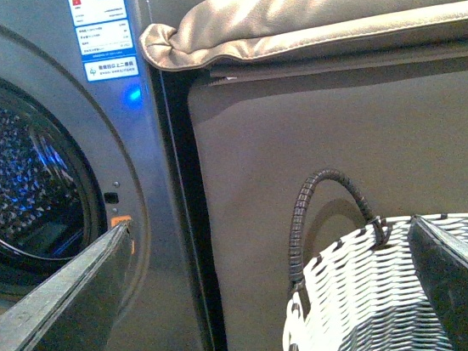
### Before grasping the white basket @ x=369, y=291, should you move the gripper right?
yes

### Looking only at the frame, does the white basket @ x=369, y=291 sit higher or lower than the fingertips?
lower

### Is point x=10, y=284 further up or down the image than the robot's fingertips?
down

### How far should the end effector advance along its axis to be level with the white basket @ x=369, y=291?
0.175 meters

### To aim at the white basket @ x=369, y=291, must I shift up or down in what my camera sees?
down

